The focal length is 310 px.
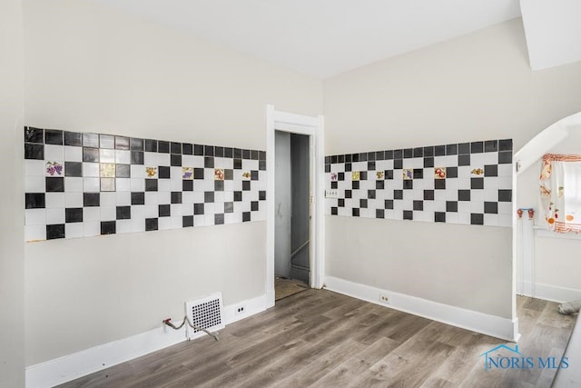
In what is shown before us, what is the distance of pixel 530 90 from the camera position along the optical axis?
235 cm

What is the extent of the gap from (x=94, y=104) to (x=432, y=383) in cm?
282

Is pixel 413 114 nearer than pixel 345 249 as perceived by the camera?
Yes

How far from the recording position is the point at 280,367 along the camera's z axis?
2.11 meters

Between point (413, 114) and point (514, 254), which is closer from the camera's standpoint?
point (514, 254)

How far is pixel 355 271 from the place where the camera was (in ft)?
11.3

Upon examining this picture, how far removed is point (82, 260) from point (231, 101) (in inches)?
67.9

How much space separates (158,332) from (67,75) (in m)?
1.88

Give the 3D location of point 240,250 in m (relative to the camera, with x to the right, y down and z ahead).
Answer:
(-0.47, 0.52, 2.92)

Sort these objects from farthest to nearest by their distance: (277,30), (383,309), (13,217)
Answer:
(383,309)
(277,30)
(13,217)

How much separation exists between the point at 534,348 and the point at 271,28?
313 centimetres

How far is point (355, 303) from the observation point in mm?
3262

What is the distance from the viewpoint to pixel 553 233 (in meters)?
3.38

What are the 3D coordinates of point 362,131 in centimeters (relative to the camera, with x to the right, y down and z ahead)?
(78, -67, 339)

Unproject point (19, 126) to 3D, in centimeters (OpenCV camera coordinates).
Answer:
(-132, -33, 154)

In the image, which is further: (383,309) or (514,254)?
(383,309)

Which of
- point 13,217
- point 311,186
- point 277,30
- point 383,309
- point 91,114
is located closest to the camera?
point 13,217

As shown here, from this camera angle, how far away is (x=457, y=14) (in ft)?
7.62

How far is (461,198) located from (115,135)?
9.06 feet

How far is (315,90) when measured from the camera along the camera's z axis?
3650 millimetres

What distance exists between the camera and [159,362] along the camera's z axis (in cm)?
219

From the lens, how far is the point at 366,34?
2633 mm

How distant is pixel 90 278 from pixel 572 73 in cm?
357
